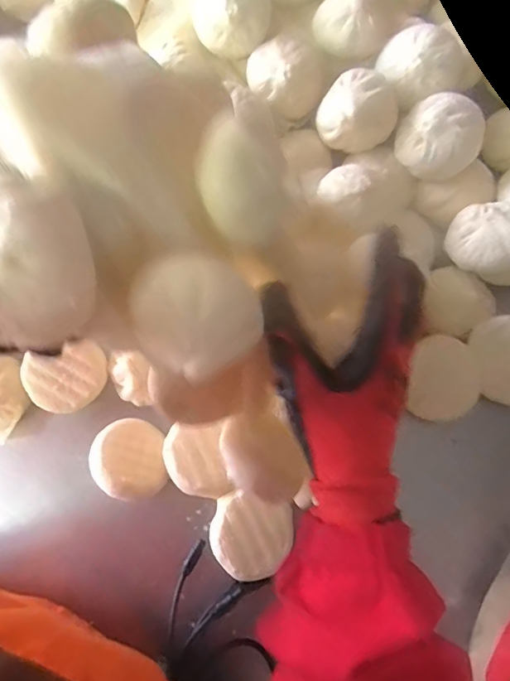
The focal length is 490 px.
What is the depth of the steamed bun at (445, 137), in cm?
49.3
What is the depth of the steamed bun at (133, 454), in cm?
46.9
